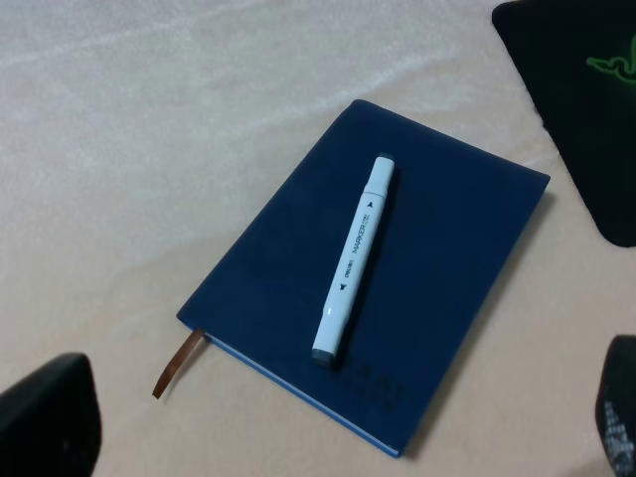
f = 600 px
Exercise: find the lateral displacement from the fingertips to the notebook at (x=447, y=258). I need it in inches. Best guess: 3.0 in right.
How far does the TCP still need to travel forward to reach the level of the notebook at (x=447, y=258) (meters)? About 0.239 m along the axis.
